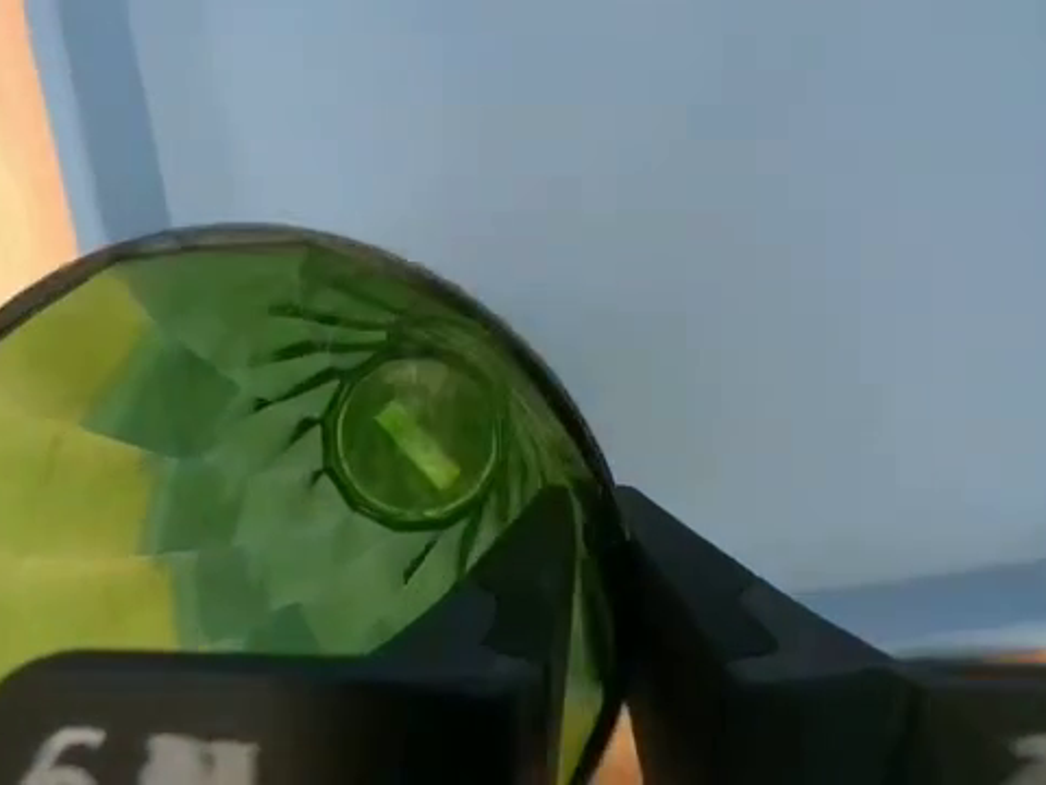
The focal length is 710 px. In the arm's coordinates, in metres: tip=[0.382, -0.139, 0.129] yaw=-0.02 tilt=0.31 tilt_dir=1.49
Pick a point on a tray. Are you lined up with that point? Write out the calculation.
Tray: at (829, 225)
Going straight down, the gripper lands at: (540, 437)
Gap right in the image ≈ 0.100 m
Gap up in the image ≈ 0.073 m
Image right, in the arm's axes = (cos(yaw), sin(yaw)) = (cos(-0.02), sin(-0.02)) = (1.000, -0.020)
Image up, in the arm's axes = (-sin(yaw), cos(yaw)) = (0.020, 1.000)
Move = gap right · image right + gap up · image up = 0.100 · (1.000, -0.020) + 0.073 · (0.020, 1.000) = (0.101, 0.071) m
New position = tip + move = (0.382, -0.139) + (0.101, 0.071) = (0.483, -0.068) m
Length of the move = √(0.101² + 0.071²) = 0.123 m
Lined up (within 0.02 m)? 0.123 ≥ 0.02, so no
